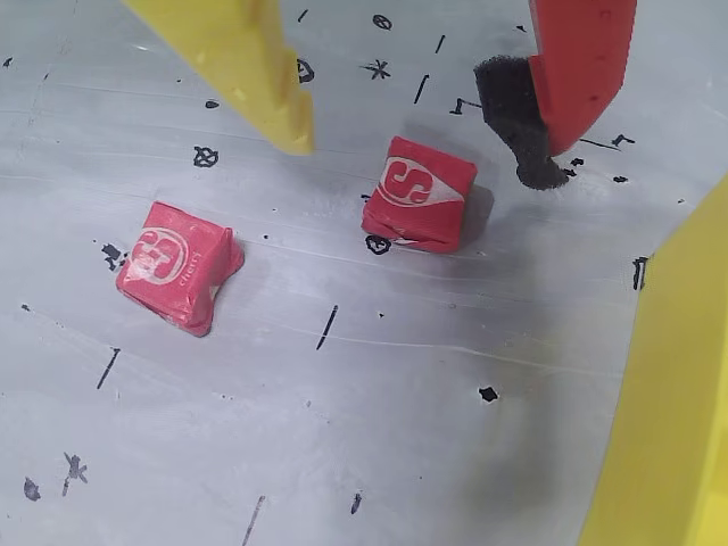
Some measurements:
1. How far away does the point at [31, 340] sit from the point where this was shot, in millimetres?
120 mm
